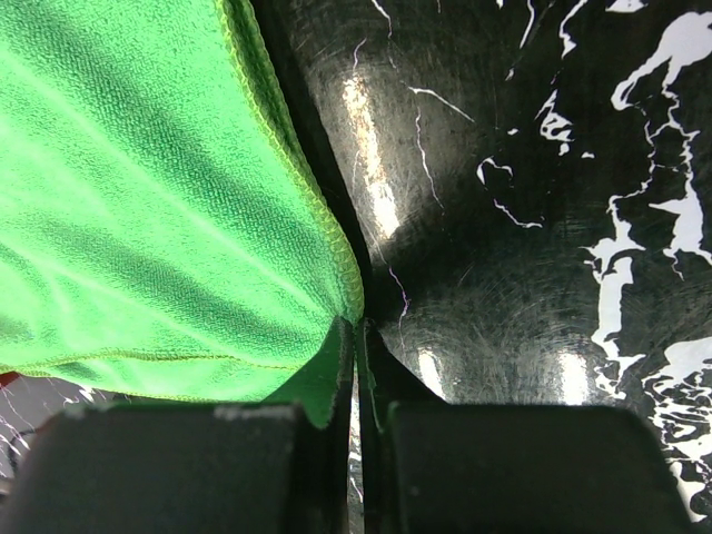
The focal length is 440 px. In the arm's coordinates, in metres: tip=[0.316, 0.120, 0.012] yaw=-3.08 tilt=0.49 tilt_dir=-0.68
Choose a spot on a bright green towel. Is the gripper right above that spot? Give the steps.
Bright green towel: pixel (179, 264)
Going straight down, the gripper lands at: (358, 324)
Offset right in the image ~ -0.070 m
Offset up in the image ~ 0.013 m
Image right, in the arm's axes = (cos(yaw), sin(yaw)) = (cos(-3.08), sin(-3.08)) = (-0.998, -0.062)
Image up, in the arm's axes = (-sin(yaw), cos(yaw)) = (0.062, -0.998)
Move = offset right * image right + offset up * image up = -0.070 * (-0.998, -0.062) + 0.013 * (0.062, -0.998) = (0.071, -0.009) m
Goal = tip + move = (0.316, 0.120) + (0.071, -0.009) = (0.387, 0.111) m
Distance to move = sqrt(0.071**2 + (-0.009)**2) = 0.072 m
Lined up (within 0.02 m)? 0.072 >= 0.02, so no
